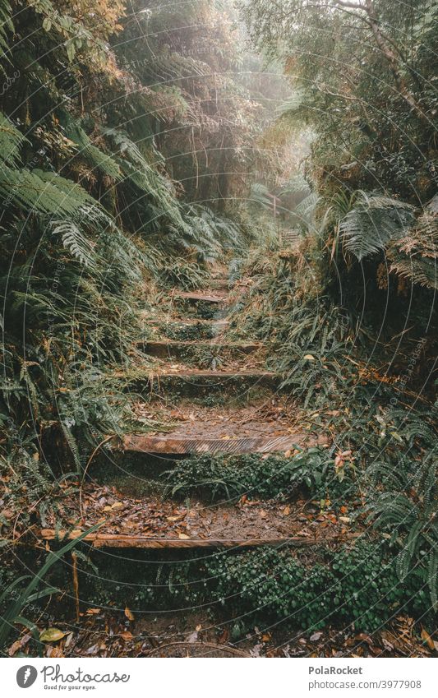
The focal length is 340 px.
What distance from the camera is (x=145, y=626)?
1701 millimetres

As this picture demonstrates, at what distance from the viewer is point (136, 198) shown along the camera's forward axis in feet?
16.0

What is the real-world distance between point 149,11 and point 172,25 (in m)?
0.75

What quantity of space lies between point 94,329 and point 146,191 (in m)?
2.55

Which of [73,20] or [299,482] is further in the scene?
[73,20]

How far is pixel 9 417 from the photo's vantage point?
83.0 inches

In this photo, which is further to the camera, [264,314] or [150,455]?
[264,314]

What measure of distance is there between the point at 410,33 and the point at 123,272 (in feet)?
11.4

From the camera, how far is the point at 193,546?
1.86m

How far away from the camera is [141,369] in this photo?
10.5 feet

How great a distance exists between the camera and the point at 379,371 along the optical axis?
2.73 m

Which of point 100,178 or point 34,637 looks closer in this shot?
point 34,637

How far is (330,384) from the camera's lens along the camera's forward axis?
9.35 feet

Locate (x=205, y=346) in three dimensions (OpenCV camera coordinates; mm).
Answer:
(-154, -27, 3719)

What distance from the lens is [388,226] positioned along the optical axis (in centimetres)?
258

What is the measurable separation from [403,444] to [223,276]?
4.03m

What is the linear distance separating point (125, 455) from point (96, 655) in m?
1.06

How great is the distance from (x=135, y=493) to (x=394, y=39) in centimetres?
432

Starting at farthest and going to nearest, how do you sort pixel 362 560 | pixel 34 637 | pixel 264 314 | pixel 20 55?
pixel 264 314 → pixel 20 55 → pixel 362 560 → pixel 34 637

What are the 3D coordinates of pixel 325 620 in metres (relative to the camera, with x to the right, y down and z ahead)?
(0.54, 1.36, 1.69)

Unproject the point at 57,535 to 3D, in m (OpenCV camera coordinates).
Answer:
(-0.87, 1.01, 1.82)

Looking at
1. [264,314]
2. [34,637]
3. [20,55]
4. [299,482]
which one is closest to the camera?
[34,637]

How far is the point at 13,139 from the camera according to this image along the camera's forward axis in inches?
89.1
